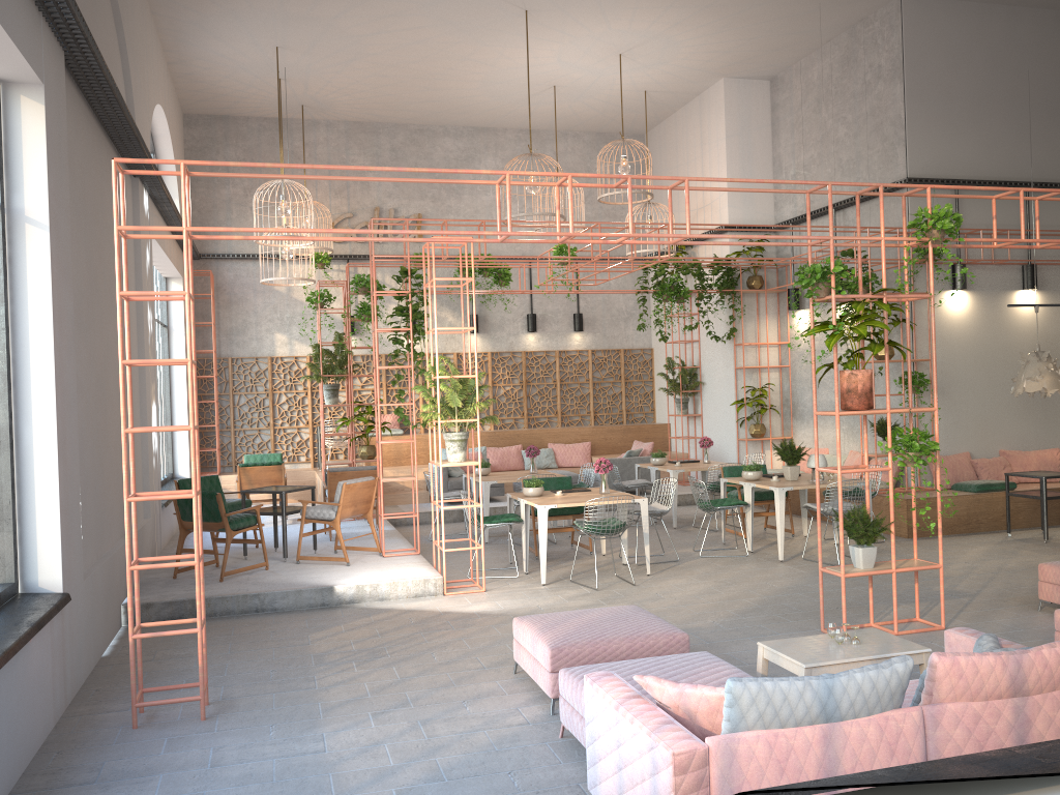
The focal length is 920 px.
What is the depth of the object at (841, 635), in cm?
547.3
